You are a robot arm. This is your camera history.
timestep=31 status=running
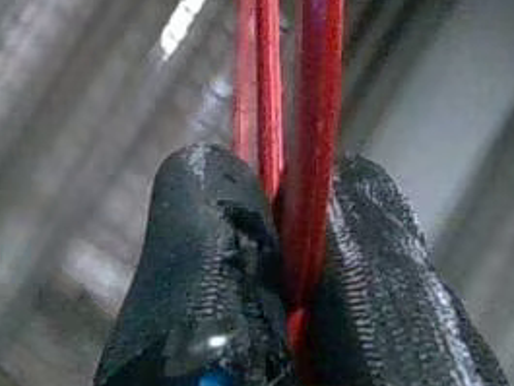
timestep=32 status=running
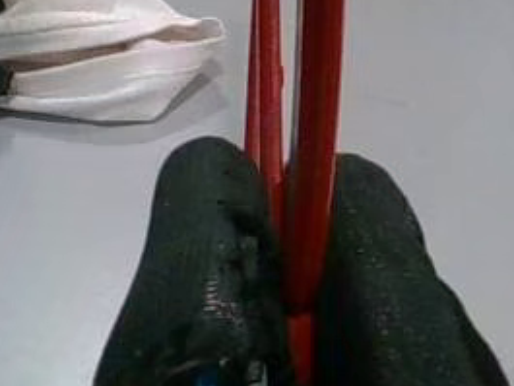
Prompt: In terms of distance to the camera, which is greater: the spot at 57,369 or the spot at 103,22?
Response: spot at 103,22

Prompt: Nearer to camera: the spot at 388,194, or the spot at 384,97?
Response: spot at 388,194

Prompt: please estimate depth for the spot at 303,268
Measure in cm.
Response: 7.2

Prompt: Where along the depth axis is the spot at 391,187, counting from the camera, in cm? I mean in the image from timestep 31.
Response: 8.0

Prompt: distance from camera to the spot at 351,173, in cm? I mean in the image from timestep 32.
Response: 8.3

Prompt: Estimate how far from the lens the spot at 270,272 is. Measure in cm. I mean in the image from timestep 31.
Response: 6.8

